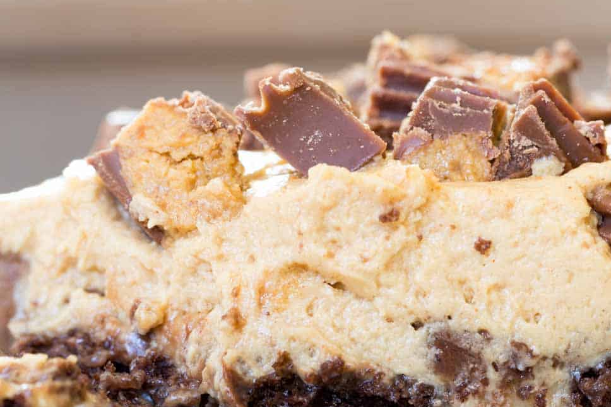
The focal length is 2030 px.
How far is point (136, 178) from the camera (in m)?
0.192
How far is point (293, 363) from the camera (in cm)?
18.9
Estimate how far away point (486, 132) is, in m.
0.190
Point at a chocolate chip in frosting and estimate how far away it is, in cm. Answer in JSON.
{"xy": [309, 123], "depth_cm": 18.9}
